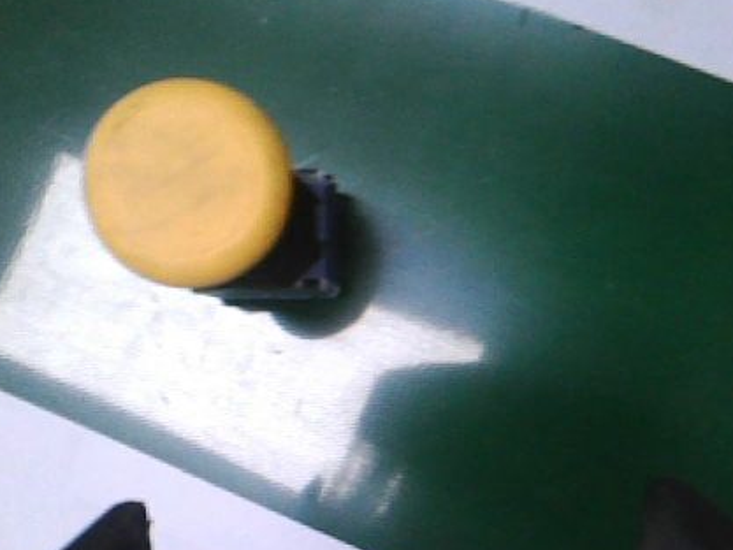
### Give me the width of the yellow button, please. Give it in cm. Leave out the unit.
3

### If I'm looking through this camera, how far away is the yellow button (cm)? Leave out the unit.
14

